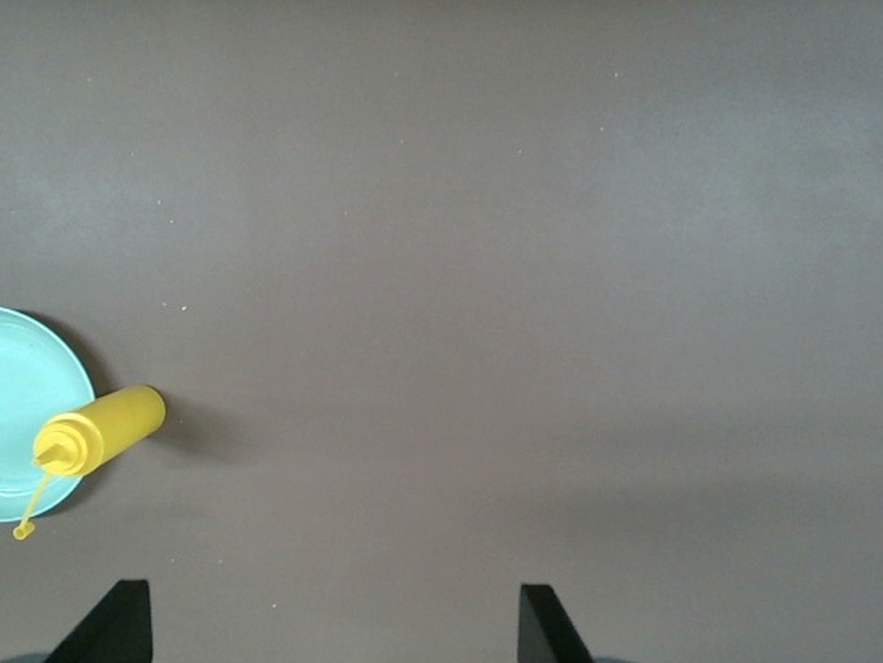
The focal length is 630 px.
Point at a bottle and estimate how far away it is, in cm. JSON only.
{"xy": [80, 439], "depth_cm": 43.3}
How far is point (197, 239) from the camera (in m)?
0.557
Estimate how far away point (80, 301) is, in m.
0.566
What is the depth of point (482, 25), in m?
0.528
